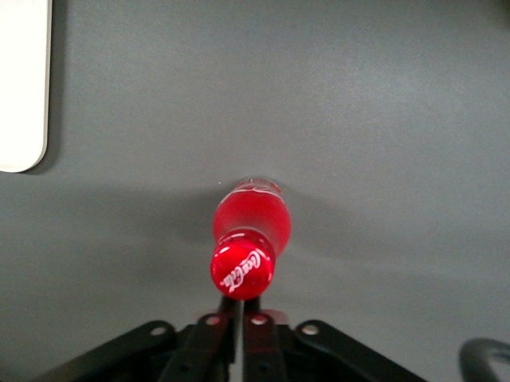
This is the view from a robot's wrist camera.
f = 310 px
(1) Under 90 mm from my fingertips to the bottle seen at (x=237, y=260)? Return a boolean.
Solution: True
